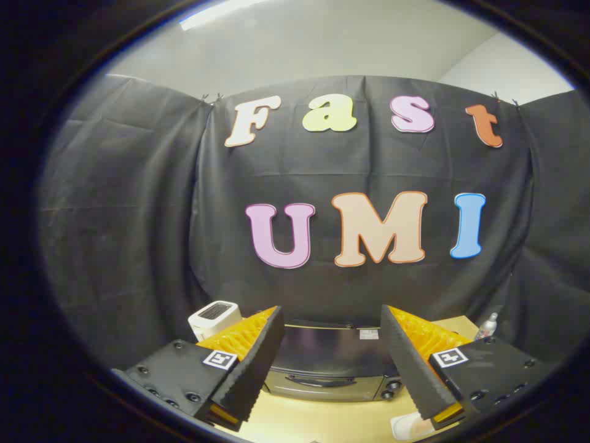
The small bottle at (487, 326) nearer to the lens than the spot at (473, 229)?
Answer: Yes.
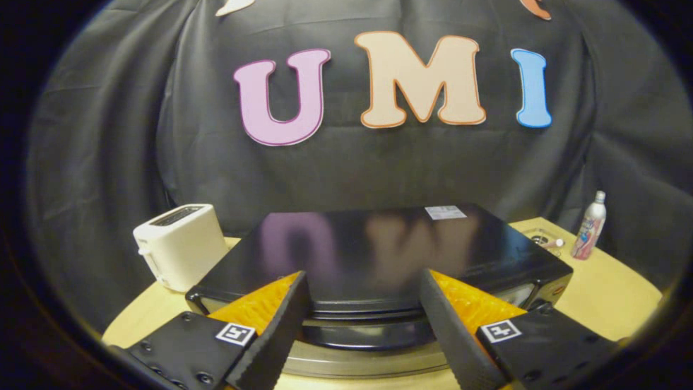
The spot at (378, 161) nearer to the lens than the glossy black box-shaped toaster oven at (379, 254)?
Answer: No.
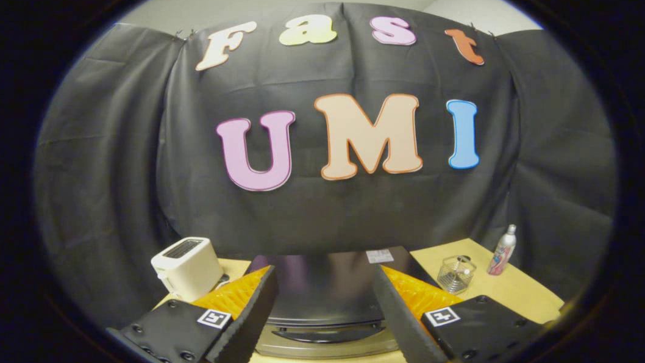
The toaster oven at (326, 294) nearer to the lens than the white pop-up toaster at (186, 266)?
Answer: Yes.
